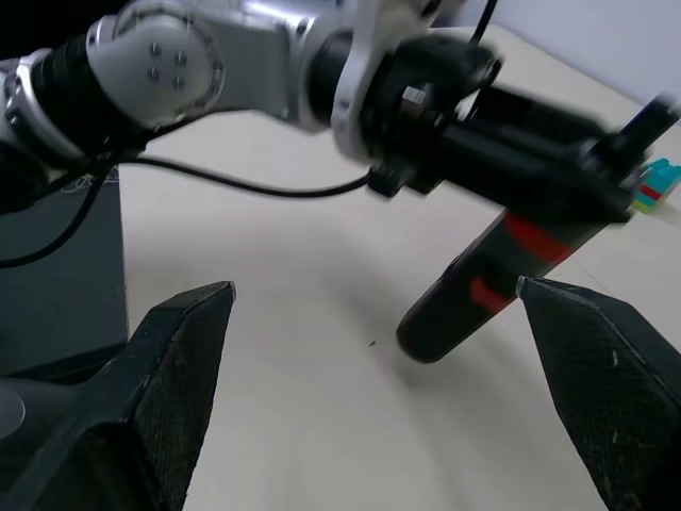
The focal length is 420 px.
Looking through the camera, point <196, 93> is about 20.7 cm away.
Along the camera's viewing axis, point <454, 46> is 15.6 cm out.
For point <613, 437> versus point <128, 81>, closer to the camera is point <613, 437>.
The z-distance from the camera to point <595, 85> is 73.3 cm.
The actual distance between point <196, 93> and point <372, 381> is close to 20.6 cm.
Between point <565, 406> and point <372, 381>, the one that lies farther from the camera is point <372, 381>.
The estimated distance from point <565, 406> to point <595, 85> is 83.9 cm.
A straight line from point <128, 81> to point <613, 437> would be 23.3 cm long.
